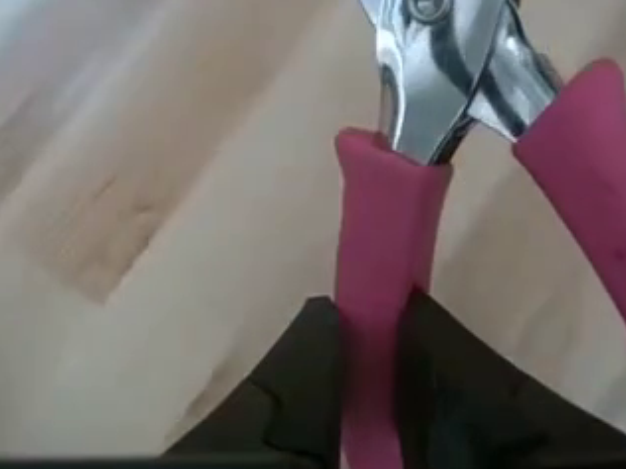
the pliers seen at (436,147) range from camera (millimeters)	91
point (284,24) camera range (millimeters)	216
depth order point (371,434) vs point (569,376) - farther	point (569,376)
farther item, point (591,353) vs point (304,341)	point (591,353)
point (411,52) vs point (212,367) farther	point (212,367)
